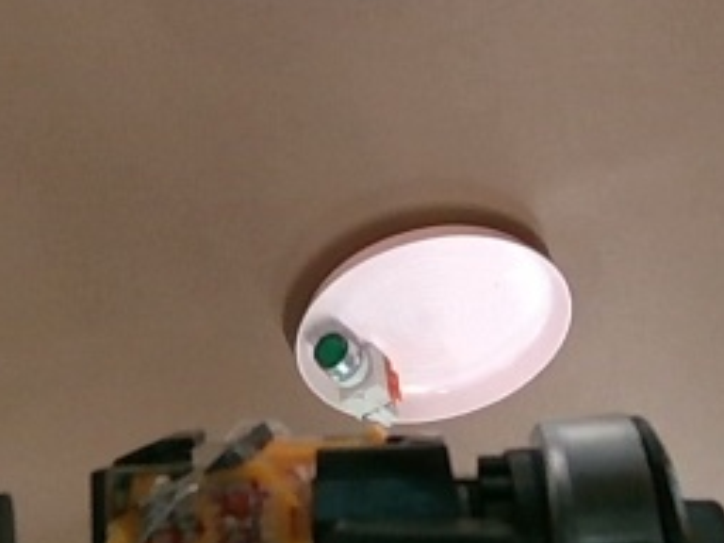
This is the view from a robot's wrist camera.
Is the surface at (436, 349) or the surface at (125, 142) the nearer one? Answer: the surface at (125, 142)
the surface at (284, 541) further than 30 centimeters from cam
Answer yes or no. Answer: no
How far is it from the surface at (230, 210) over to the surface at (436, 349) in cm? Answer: approximately 19.1 centimeters
